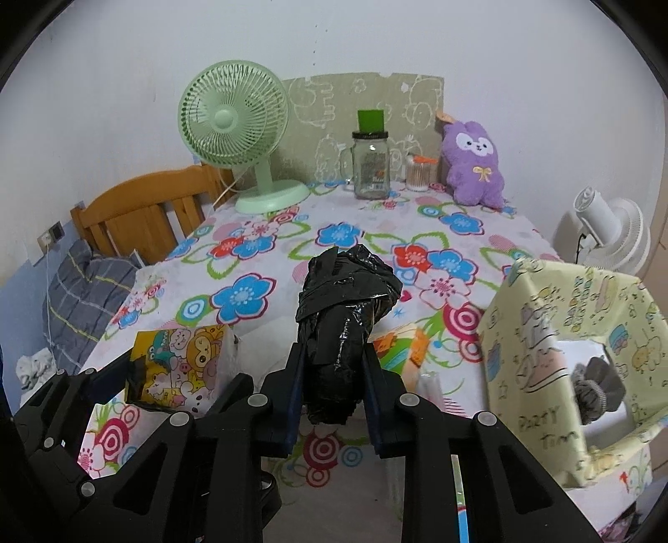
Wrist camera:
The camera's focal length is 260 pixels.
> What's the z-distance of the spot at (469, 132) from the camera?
44.7 centimetres
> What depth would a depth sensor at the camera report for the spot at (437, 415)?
6.8 centimetres
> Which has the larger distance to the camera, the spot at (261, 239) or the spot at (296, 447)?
The spot at (261, 239)
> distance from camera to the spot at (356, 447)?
16.1 centimetres
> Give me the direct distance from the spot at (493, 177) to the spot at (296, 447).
56.8 centimetres
